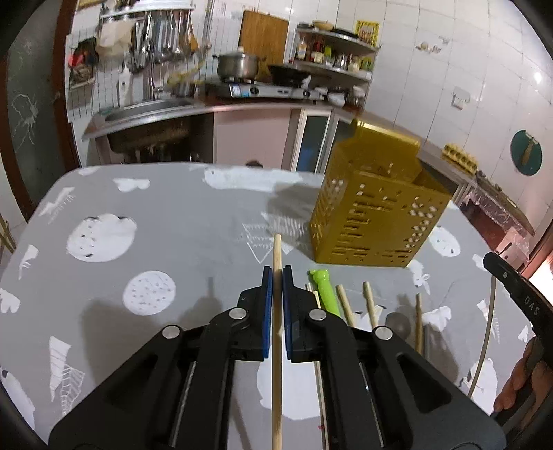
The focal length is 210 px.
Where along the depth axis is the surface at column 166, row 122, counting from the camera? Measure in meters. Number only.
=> 0.804
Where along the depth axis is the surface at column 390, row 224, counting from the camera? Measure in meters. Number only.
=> 0.221
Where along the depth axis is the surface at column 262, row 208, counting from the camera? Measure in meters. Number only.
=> 0.320
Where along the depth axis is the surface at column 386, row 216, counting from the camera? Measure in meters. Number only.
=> 0.213
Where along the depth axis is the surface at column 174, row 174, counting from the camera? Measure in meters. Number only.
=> 0.351
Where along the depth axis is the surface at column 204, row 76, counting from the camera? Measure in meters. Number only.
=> 1.165
